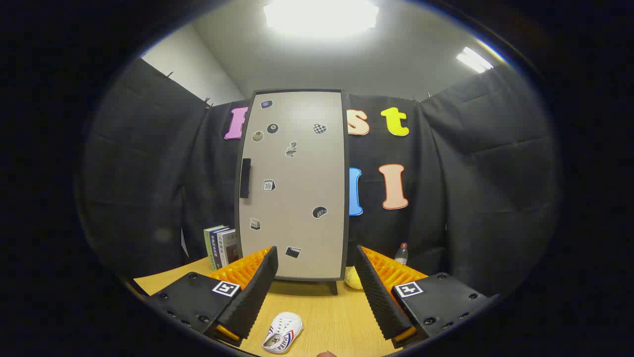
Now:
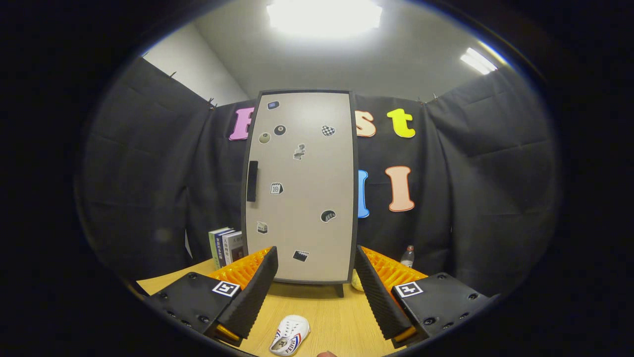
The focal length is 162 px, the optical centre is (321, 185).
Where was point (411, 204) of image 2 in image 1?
[405, 202]
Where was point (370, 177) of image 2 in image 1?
[364, 175]
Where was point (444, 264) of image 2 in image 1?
[439, 262]
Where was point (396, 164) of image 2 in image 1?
[390, 162]
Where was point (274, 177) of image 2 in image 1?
[267, 174]
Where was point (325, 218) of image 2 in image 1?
[316, 214]
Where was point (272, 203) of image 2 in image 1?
[264, 200]
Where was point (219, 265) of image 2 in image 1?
[214, 263]
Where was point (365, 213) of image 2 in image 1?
[359, 211]
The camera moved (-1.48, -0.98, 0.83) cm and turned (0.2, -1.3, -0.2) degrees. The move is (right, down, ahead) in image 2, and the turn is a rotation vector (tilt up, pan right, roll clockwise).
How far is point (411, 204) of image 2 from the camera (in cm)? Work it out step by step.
Match in image 1: (405, 202)
Lens distortion: too large to triangulate
Depth by eye ≈ 87.8 cm
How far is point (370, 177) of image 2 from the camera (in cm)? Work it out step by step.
Match in image 1: (364, 175)
Lens distortion: small
With the camera's turn undone = (364, 175) rotated by (-0.2, 1.3, 0.2) degrees = (368, 176)
Parallax in x = 368 - 370 = -2 px, too small to triangulate
Depth by eye ≈ 92.2 cm
